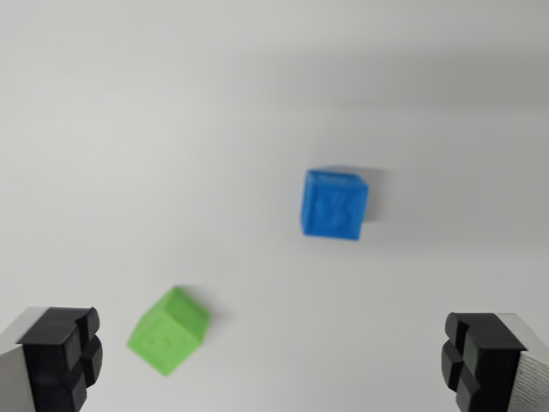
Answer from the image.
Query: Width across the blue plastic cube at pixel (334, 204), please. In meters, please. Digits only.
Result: 0.058
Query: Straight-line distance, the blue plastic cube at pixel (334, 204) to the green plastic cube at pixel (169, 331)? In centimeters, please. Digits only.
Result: 20.6
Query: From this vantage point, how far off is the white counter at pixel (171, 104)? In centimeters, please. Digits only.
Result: 42.6
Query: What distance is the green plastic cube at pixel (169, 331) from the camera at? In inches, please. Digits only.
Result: 17.0
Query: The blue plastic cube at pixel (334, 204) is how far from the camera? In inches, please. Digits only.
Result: 15.9
